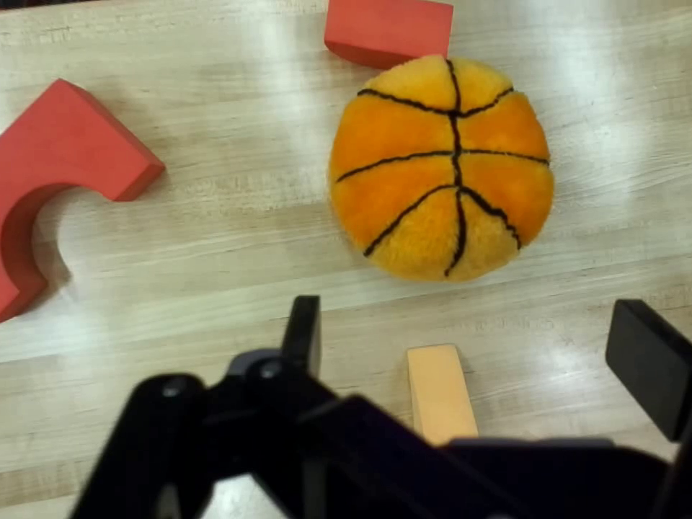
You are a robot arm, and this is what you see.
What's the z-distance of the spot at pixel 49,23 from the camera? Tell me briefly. Looks like 36 cm.
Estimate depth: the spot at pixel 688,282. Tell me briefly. Roughly 39 cm.
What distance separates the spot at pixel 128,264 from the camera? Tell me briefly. Maybe 37 cm.
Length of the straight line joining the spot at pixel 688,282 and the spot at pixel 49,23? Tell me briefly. ~49 cm
